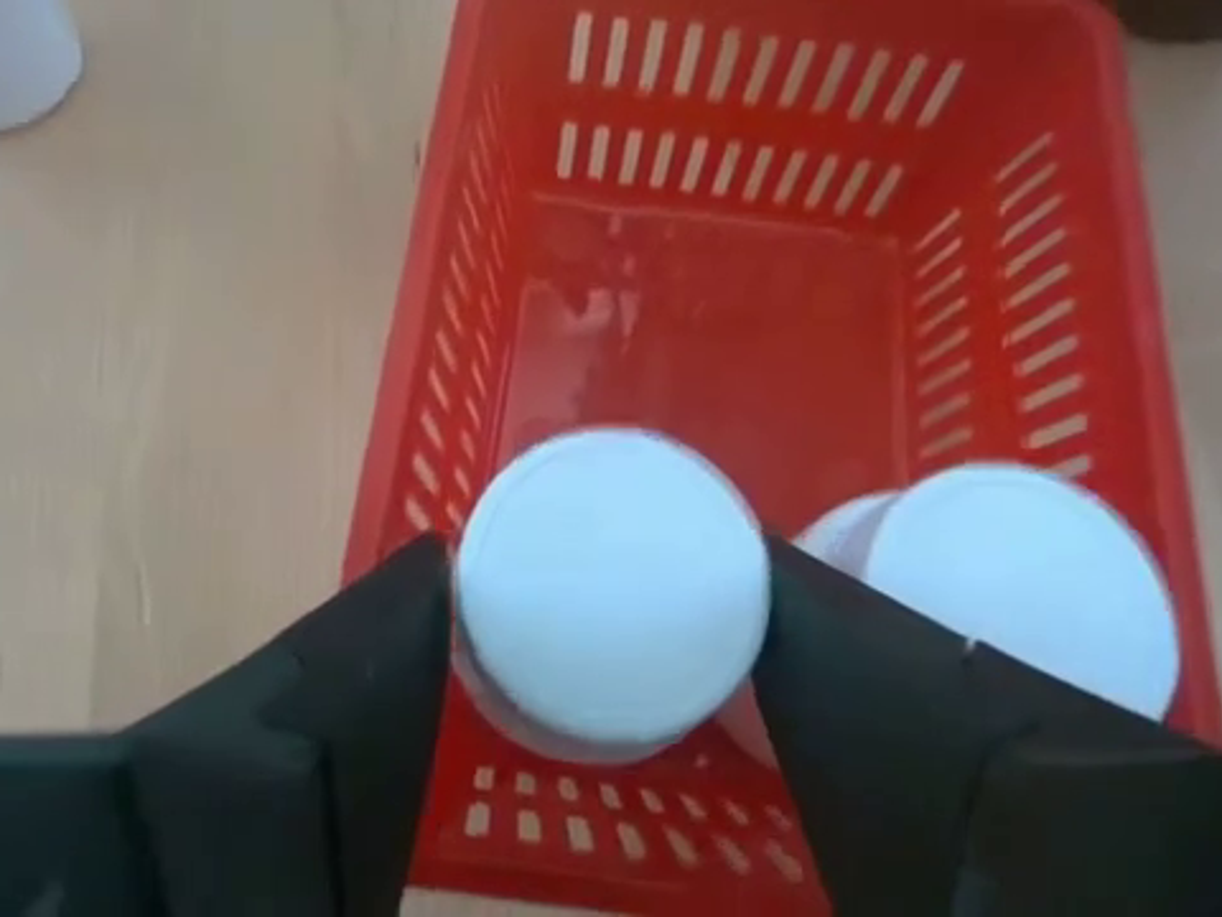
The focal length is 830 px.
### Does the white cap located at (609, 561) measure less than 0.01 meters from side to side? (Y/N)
N

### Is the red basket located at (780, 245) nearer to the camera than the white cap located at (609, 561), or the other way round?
The white cap is closer.

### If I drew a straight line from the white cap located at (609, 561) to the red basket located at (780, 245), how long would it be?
Best guess: 125 millimeters.

